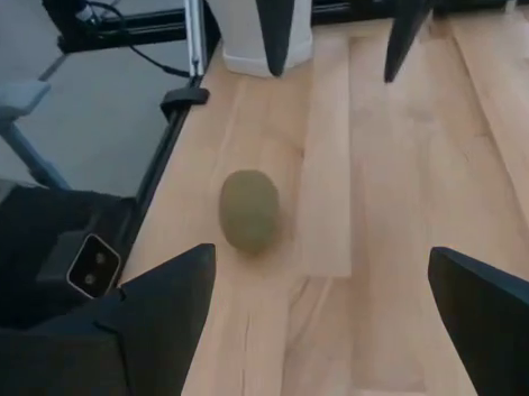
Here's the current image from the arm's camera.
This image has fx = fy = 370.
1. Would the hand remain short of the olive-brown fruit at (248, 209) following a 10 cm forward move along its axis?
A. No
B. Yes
B
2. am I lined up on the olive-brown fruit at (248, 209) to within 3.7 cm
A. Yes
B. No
B
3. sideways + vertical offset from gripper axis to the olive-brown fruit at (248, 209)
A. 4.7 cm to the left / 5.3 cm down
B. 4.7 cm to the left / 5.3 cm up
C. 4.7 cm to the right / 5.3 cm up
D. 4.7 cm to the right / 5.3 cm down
A
